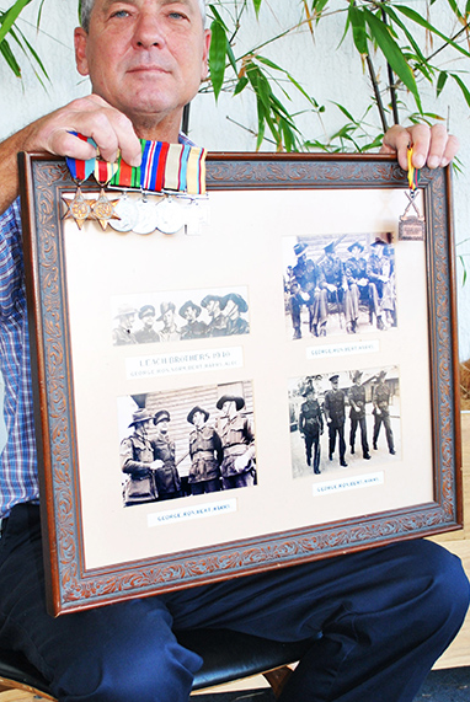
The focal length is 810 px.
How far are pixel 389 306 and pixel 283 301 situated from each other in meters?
0.16

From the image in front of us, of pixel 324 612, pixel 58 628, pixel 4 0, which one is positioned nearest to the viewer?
pixel 58 628

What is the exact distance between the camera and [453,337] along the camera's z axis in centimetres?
112

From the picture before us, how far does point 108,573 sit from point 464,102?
202 centimetres

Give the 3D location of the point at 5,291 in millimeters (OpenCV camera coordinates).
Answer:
(-299, -77, 1050)

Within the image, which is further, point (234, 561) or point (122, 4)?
point (122, 4)

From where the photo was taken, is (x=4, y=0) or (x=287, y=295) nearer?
(x=287, y=295)

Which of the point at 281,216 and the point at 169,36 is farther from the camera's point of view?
the point at 169,36

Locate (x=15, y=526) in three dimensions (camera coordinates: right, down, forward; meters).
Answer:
(-0.30, 0.24, 1.10)

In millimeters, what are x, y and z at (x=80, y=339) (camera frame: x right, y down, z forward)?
(-166, -12, 868)

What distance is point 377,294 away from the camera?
1065 mm

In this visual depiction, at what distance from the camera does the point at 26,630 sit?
0.96 m

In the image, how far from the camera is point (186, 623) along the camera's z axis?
1085 mm

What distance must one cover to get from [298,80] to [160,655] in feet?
5.95

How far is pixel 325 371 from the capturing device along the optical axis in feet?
3.37

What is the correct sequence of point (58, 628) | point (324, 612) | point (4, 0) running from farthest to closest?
1. point (4, 0)
2. point (324, 612)
3. point (58, 628)

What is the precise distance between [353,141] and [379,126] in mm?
170

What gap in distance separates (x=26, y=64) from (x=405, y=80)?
3.41 ft

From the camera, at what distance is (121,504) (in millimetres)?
889

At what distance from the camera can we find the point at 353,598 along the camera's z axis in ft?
3.53

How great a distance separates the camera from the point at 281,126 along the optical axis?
1845 mm

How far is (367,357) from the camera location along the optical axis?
1.06m

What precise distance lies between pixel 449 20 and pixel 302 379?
1.81 metres
